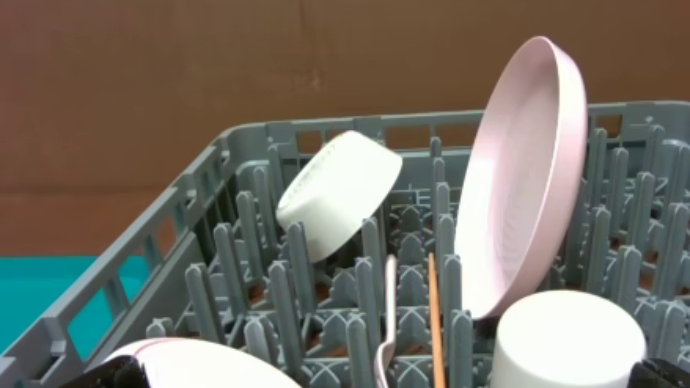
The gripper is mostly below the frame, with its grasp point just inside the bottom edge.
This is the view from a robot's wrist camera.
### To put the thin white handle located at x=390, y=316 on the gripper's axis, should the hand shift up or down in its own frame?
down

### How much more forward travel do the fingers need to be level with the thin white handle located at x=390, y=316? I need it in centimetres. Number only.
21.2

